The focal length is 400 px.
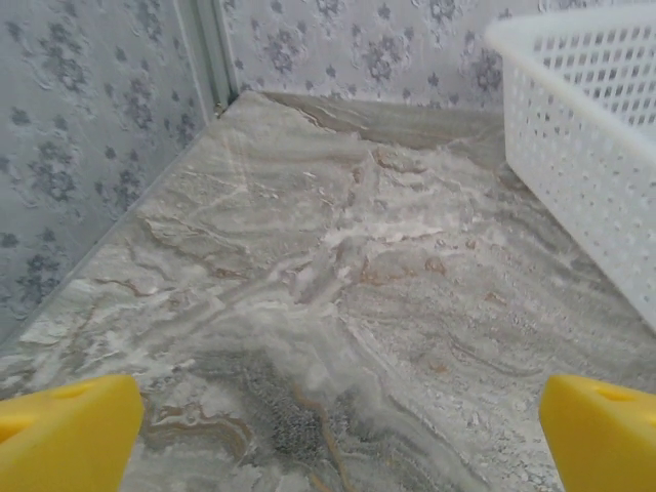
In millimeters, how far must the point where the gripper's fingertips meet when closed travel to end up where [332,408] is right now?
121

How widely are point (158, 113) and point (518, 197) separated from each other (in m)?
0.356

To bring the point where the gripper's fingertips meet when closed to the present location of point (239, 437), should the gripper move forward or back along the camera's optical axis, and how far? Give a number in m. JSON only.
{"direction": "forward", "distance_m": 0.103}

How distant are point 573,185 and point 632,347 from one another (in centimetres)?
9.9

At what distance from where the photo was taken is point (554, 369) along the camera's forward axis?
0.215 metres

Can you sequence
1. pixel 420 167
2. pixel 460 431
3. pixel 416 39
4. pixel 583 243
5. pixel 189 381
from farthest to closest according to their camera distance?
pixel 416 39, pixel 420 167, pixel 583 243, pixel 189 381, pixel 460 431

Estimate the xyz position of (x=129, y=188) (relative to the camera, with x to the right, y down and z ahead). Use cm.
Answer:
(-19.9, -5.7, 39.1)

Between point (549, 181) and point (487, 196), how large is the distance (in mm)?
52

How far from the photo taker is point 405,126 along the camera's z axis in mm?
396

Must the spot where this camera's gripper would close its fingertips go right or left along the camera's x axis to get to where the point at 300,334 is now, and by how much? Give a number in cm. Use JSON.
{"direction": "left", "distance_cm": 2.0}

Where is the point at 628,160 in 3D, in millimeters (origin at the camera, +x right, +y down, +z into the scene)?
(139, -41, 187)

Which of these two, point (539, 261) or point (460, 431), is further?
point (539, 261)

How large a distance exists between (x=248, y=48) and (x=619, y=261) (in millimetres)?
426

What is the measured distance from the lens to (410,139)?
1.243 feet

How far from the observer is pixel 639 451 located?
0.064 meters

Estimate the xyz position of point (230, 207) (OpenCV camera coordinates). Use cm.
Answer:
(-8.1, -3.1, 31.8)

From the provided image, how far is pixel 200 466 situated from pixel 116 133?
0.304 meters

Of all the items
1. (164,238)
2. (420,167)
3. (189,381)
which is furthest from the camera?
(420,167)

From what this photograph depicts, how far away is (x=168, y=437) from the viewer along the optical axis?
0.645 ft

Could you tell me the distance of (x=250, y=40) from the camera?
1.500 feet

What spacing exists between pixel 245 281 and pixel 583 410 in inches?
8.49

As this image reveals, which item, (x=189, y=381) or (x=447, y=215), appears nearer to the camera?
(x=189, y=381)

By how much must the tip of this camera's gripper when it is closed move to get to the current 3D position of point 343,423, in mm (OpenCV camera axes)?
(4, 53, 106)

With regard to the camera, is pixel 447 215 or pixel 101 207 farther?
pixel 101 207

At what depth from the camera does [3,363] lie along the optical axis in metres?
0.227

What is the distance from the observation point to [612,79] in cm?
32.7

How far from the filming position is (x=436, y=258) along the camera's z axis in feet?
0.895
